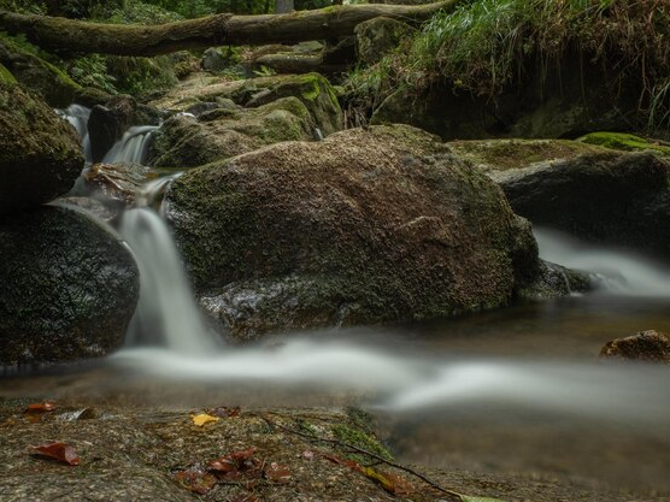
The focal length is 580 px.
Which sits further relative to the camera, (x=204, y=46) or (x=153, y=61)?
(x=153, y=61)

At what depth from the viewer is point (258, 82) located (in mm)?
10515

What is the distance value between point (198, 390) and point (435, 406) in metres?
1.15

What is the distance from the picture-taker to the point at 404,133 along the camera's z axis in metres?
5.02

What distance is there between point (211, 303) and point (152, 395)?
3.78 feet

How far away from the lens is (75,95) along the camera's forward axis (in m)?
7.93

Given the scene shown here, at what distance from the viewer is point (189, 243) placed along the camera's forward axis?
155 inches

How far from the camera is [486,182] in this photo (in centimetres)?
501

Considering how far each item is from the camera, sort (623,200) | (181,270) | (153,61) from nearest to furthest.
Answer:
(181,270)
(623,200)
(153,61)

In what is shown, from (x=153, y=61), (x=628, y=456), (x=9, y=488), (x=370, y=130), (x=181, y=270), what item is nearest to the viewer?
(x=9, y=488)

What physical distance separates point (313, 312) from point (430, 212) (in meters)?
1.34

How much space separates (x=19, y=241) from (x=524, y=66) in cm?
640

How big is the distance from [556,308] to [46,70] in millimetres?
7170

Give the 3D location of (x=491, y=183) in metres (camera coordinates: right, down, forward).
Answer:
(1.35, -0.58, 5.03)

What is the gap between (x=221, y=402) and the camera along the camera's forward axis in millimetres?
2601

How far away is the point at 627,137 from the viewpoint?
22.4 ft

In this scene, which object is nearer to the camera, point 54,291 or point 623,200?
point 54,291

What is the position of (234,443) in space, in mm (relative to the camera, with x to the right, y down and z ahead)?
(-298, 570, 1696)

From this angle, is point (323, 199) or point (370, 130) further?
point (370, 130)

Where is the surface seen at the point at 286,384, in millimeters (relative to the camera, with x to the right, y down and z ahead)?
(-250, 683, 2938)

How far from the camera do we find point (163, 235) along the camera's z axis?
3.94 m

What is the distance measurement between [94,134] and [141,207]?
3356mm

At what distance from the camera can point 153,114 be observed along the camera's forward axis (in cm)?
782
